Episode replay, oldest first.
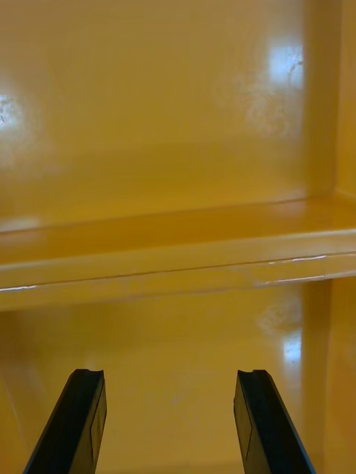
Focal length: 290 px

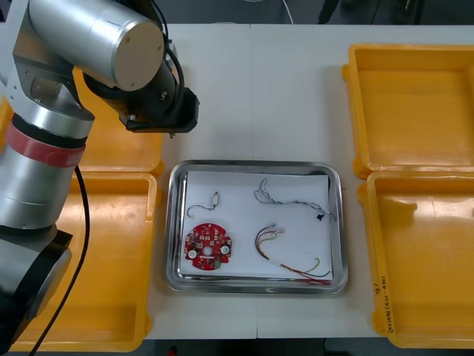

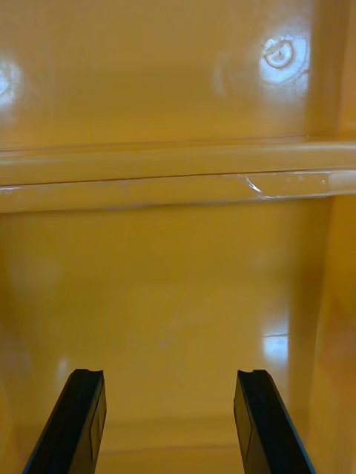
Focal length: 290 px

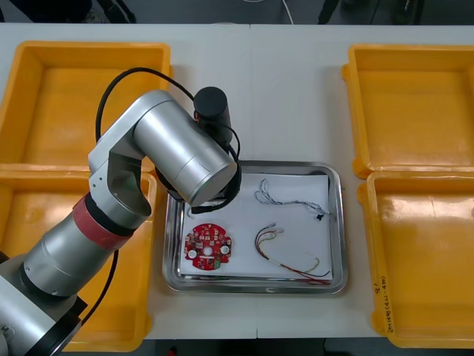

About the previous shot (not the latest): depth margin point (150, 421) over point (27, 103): 8 cm
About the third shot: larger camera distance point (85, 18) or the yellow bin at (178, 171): Point (85, 18)
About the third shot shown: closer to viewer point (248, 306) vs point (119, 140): Point (119, 140)
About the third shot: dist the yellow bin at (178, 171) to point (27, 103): 13 cm
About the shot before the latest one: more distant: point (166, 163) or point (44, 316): Point (44, 316)
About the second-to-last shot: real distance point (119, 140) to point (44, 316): 17 cm
